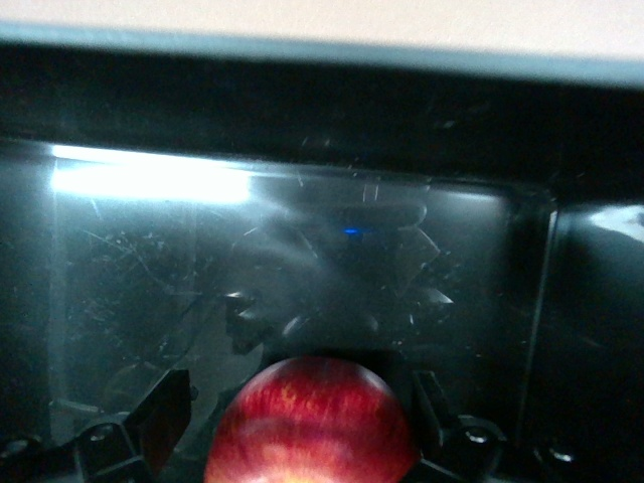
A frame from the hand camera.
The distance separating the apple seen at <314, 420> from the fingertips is 2.3 in.
